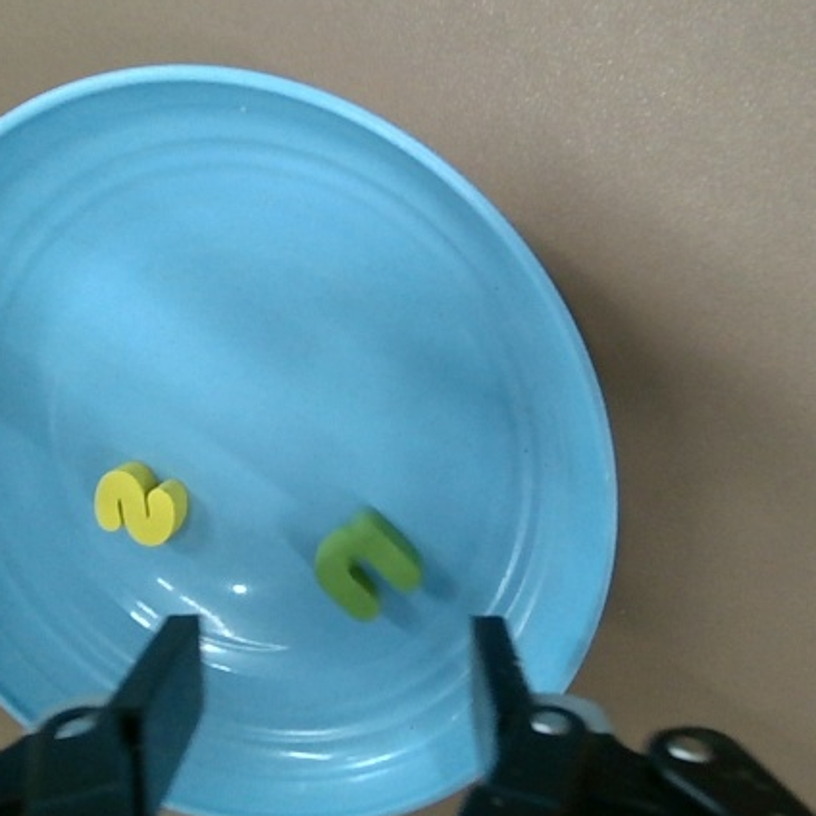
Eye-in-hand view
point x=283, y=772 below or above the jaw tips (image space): below
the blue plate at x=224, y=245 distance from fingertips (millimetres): 99
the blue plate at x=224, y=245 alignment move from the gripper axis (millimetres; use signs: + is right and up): -29, 91
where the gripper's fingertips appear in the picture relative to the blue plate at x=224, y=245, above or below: below
